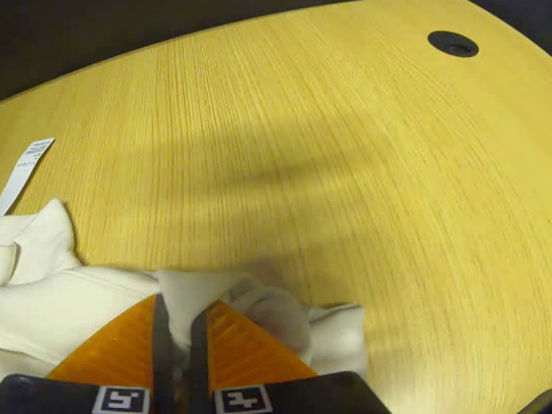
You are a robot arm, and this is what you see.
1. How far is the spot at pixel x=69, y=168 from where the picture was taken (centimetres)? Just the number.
23.7
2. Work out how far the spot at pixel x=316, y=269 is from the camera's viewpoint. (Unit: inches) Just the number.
6.8
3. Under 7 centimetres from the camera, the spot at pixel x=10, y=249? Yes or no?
No.
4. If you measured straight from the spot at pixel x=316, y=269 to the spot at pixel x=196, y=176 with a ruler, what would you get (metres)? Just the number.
0.107
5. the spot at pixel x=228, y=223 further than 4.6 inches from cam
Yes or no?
Yes.
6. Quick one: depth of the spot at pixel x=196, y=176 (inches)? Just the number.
8.5
